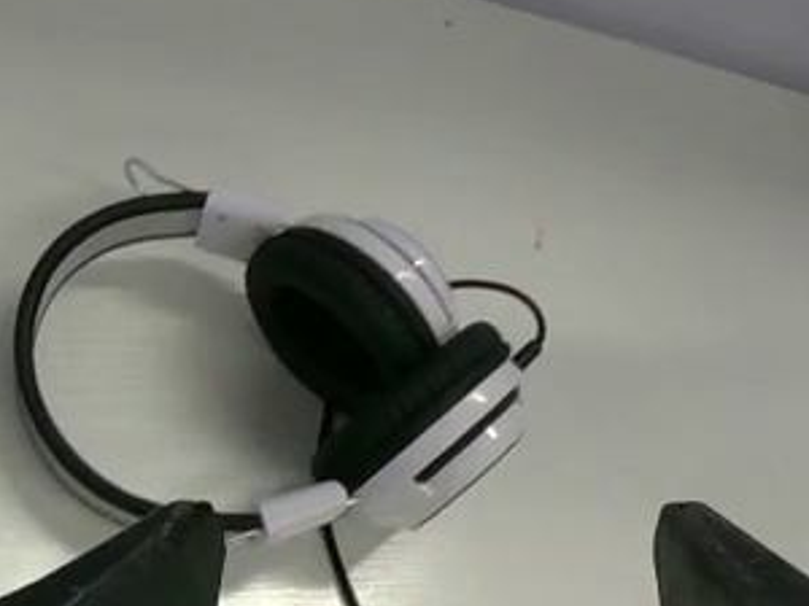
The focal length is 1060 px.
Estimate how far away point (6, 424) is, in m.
0.420
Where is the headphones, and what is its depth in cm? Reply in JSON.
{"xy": [349, 297], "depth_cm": 43.0}
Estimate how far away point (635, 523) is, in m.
0.581
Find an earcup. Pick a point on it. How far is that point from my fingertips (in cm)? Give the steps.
Where the fingertips would meet: at (432, 520), depth ≈ 14.9 cm
Earcup: at (392, 418), depth ≈ 42.2 cm
Forward = object depth - fingertip depth = 42.2 - 14.9 = 27.3 cm
Right of the fingertips ≈ -2.7 cm
Down from the fingertips ≈ -1.1 cm
Distance = √(forward² + right² + down²) = √(27.3² + (-2.7)² + (-1.1)²) = 27.5 cm
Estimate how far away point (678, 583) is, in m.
0.136
